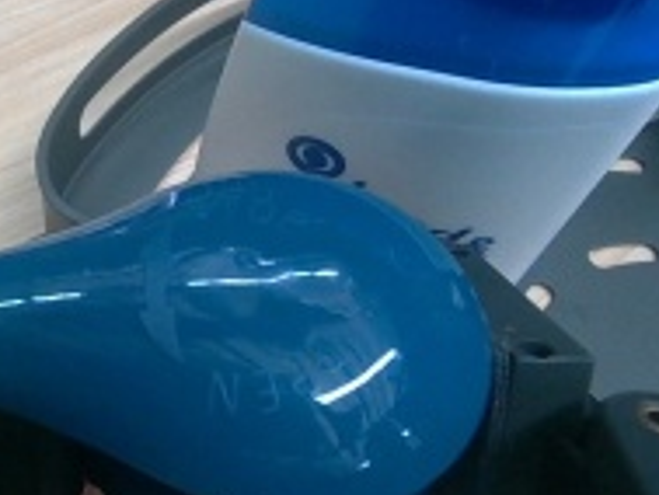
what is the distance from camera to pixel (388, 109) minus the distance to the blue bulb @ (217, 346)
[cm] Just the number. 2.8
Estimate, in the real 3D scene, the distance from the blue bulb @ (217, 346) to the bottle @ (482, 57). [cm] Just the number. 4.6
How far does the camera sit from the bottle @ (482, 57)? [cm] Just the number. 9.1
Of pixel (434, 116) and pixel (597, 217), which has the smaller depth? pixel (434, 116)
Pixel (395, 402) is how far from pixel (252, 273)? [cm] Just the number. 1.8
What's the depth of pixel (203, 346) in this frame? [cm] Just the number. 7.1
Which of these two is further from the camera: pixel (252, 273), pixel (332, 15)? pixel (332, 15)
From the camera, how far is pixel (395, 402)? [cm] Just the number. 7.5
